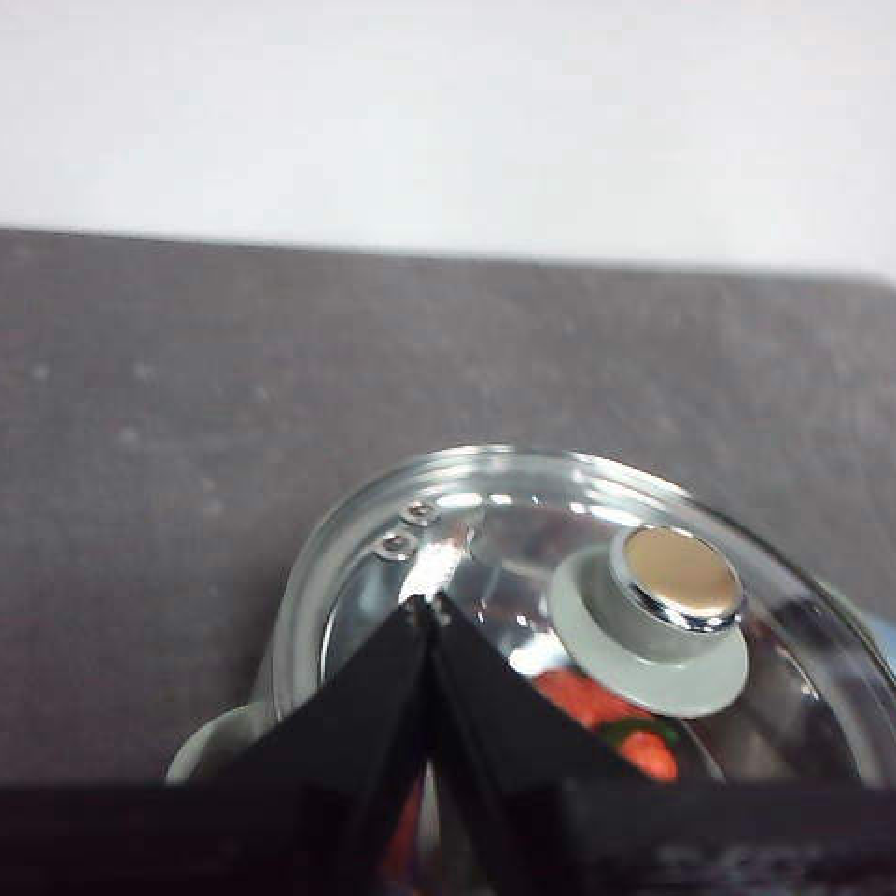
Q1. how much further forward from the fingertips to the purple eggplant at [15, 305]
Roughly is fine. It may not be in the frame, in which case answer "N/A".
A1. N/A

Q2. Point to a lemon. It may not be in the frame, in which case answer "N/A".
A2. N/A

